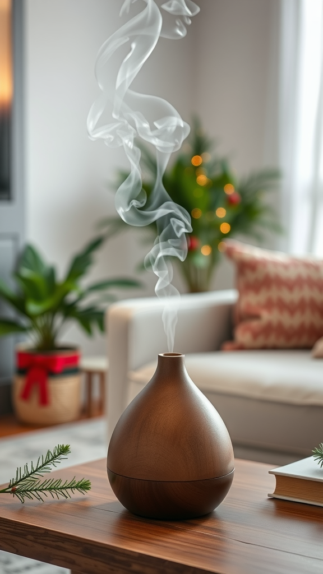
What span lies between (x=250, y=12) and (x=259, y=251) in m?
2.08

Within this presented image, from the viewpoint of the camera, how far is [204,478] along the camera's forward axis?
102 centimetres

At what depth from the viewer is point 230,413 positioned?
2.13 meters

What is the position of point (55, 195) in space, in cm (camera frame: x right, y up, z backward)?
(-53, 46, -376)

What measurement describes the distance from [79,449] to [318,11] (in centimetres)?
249

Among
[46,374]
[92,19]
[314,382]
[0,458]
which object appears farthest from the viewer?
[92,19]

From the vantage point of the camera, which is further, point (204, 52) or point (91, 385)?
point (204, 52)

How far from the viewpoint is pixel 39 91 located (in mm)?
3621

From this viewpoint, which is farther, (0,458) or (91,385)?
(91,385)

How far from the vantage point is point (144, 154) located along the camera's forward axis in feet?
12.5

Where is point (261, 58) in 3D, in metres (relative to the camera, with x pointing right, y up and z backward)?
(0.56, 1.29, -4.18)

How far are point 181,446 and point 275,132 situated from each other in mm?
3268

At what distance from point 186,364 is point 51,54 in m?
2.06

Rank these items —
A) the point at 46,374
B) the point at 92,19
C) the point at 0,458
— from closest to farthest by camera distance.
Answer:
the point at 0,458, the point at 46,374, the point at 92,19

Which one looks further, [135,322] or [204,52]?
[204,52]

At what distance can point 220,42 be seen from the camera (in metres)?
4.37

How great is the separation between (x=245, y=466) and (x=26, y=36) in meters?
2.75

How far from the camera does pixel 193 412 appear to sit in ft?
3.45

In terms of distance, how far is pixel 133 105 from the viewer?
4227 mm

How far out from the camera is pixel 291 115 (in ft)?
13.0

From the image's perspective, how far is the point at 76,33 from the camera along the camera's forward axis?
3.78m

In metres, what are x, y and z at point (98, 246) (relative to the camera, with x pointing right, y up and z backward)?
(-0.28, 0.19, -3.38)

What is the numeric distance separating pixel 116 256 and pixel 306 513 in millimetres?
3126
